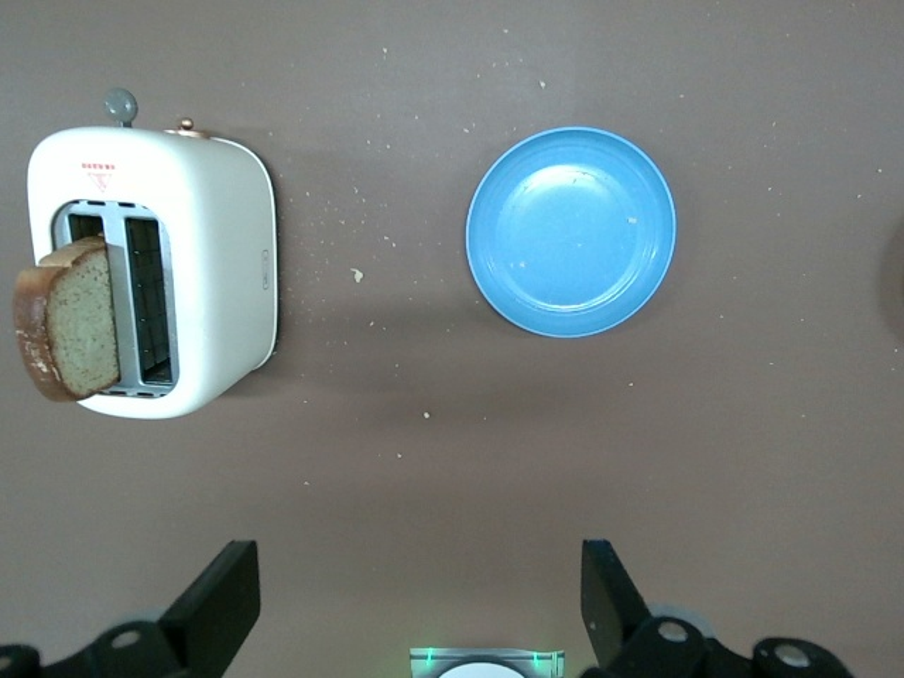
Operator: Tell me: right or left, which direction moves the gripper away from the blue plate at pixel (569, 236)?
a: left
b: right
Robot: a
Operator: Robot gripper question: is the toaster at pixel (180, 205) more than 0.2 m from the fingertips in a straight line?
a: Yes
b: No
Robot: a
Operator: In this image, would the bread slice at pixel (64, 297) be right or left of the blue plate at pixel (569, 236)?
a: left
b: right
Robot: a
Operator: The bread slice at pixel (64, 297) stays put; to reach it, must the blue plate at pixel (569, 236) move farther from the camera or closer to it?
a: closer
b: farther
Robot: a
